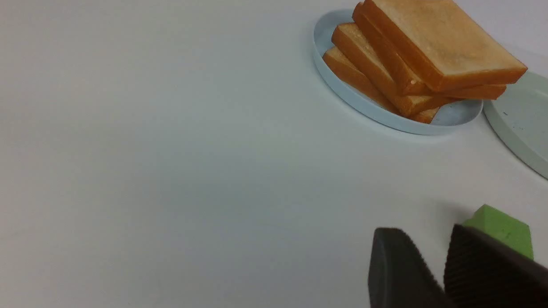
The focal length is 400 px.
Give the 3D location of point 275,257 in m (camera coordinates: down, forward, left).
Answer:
(0.062, 0.238, -0.001)

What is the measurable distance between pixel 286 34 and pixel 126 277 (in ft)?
0.956

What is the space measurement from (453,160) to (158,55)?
10.50 inches

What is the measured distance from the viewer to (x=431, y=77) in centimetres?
32.3

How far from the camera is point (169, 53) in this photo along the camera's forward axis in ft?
1.093

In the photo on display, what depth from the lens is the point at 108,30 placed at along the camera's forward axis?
32.8cm

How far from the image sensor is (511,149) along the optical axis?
0.388 m

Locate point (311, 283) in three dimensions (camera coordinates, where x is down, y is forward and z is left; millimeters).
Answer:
(76, 234, -22)

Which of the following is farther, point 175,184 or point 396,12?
point 396,12

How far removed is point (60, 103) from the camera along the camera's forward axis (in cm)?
26.5

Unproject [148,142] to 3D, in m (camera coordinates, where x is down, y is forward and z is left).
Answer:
(-0.007, 0.265, 0.083)

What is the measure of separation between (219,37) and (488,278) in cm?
32.3

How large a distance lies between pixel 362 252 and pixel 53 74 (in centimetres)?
24.3

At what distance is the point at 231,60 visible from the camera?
1.160ft

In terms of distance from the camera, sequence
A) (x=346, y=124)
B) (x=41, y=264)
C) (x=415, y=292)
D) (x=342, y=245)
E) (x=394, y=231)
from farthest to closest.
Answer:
1. (x=346, y=124)
2. (x=342, y=245)
3. (x=41, y=264)
4. (x=394, y=231)
5. (x=415, y=292)

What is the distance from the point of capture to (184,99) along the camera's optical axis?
30.3 cm

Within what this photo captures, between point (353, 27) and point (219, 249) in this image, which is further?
point (353, 27)

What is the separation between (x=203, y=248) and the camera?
0.227 meters

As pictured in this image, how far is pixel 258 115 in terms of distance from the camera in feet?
1.037

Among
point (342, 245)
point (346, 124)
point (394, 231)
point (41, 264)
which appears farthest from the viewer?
point (346, 124)

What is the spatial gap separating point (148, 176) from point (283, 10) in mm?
274

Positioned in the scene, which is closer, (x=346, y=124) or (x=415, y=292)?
(x=415, y=292)

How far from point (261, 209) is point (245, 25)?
21.8 centimetres
